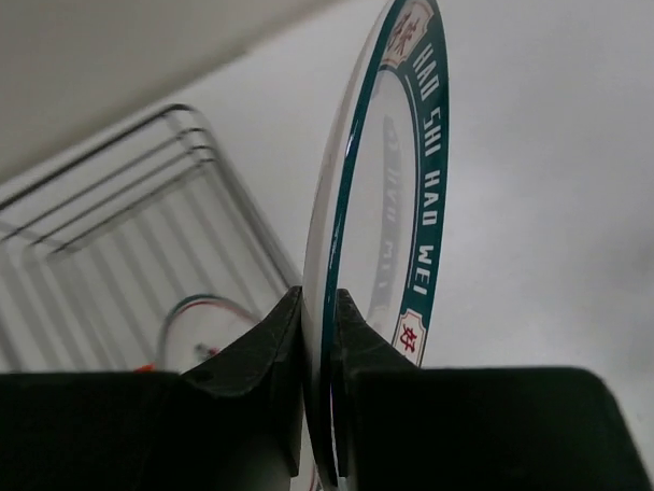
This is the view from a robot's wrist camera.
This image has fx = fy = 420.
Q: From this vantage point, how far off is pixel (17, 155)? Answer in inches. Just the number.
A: 19.5
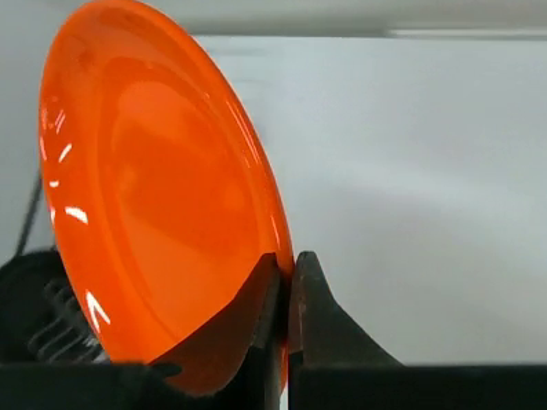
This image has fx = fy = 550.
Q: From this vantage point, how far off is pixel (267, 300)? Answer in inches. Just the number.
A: 4.2
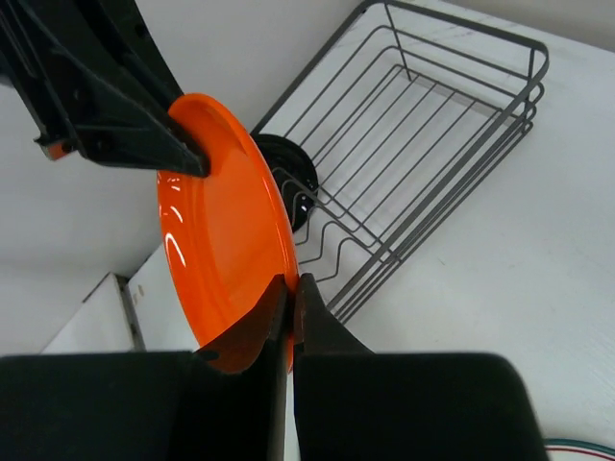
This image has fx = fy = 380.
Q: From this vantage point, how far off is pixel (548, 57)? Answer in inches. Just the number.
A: 11.8
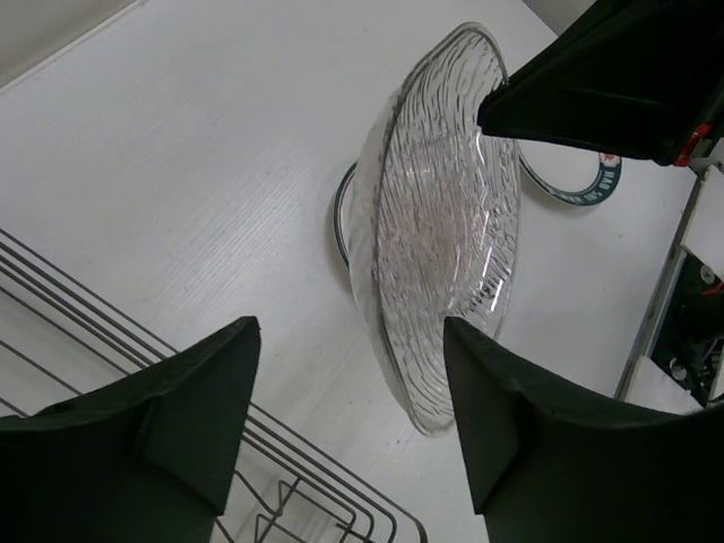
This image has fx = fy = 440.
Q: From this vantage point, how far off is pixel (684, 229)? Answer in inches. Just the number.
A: 26.3
